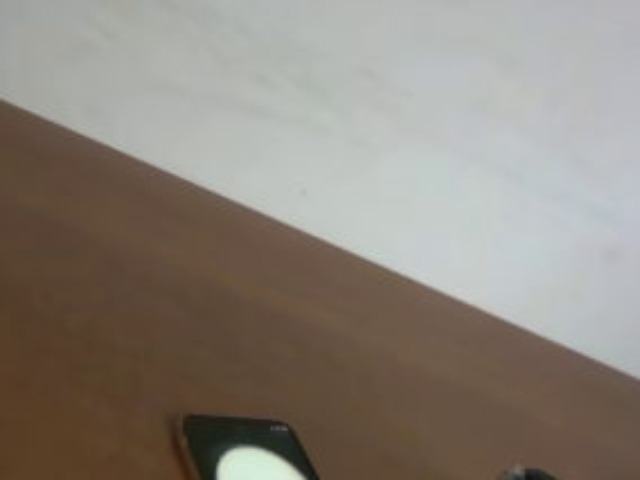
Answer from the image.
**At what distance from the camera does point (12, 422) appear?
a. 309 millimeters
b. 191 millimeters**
a.

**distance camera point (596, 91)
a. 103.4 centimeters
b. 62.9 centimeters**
b.

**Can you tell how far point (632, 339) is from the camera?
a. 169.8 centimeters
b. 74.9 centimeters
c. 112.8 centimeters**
b.

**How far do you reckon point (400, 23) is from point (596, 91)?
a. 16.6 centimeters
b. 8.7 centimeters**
a.

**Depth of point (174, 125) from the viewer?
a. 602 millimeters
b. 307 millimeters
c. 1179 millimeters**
a.

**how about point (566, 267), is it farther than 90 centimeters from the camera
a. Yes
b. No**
b.

